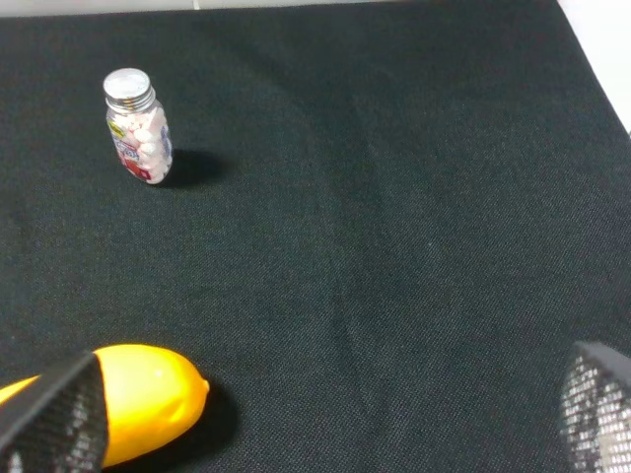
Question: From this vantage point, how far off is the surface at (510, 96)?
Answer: 548 mm or so.

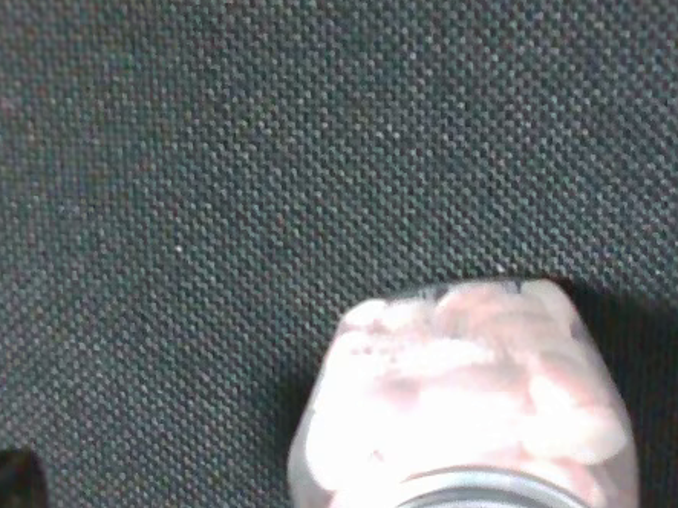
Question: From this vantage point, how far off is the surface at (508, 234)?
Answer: 157 mm or so.

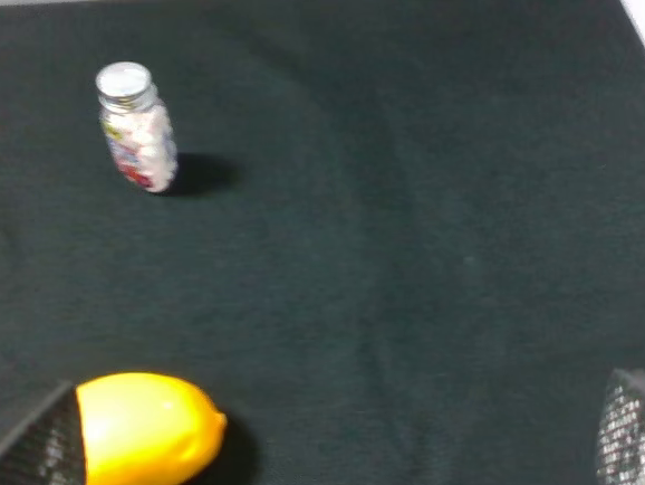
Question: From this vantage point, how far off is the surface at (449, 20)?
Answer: 589 mm or so.

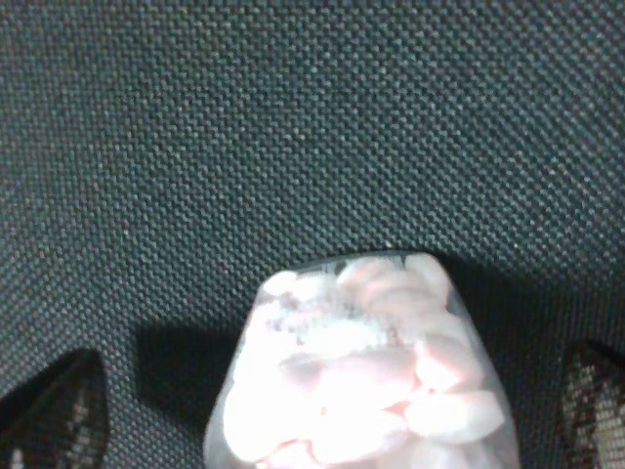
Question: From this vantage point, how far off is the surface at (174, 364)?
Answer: 138 mm or so.

